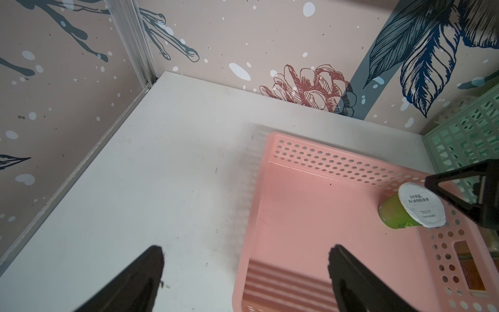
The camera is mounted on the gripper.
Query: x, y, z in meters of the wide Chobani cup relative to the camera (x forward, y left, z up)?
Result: 0.285, -0.274, -0.084
